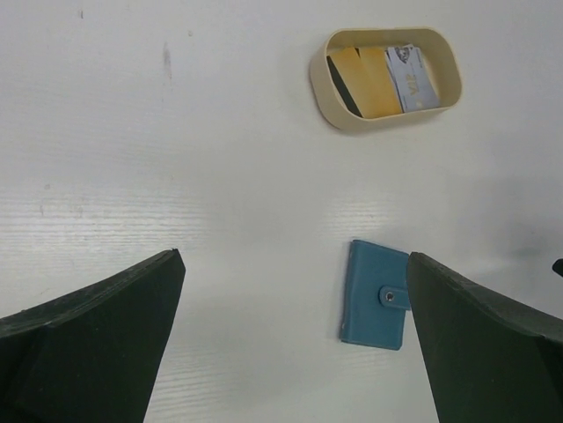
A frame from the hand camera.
From the viewpoint of this photo, the yellow card seen at 366,81 is 43.5 cm away.
The distance from the tan oval tray seen at 324,84 to the yellow card seen at 366,81 is 6.6 cm.
Of the pale printed card seen at 413,74 and the tan oval tray seen at 324,84, nearest the camera position is the tan oval tray.
In this image, the depth of the spot at 462,282 is roughly 10.6 cm.
The spot at 372,386 appears at a camera distance of 38.9 cm.
Along the camera's viewing axis, the spot at 37,49 is 32.0 cm out.
